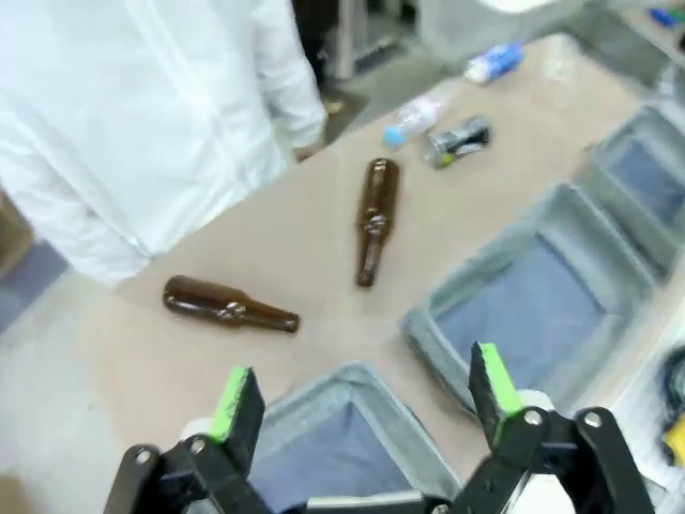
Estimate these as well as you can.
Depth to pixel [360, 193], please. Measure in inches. ~22.9 inches.
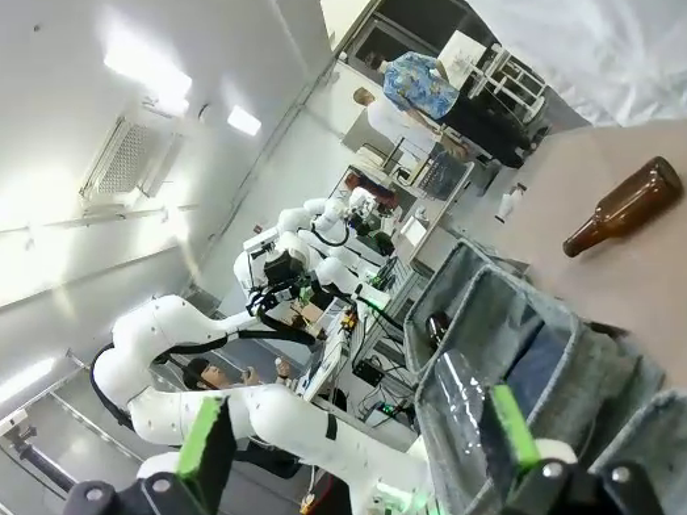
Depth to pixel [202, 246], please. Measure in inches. ~221.0 inches.
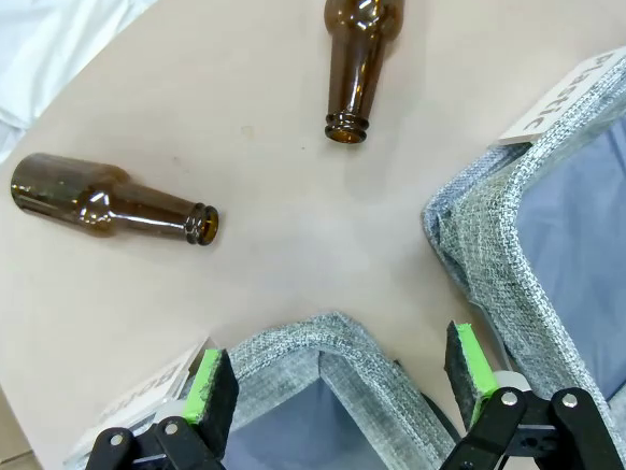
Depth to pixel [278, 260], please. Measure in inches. ~9.9 inches.
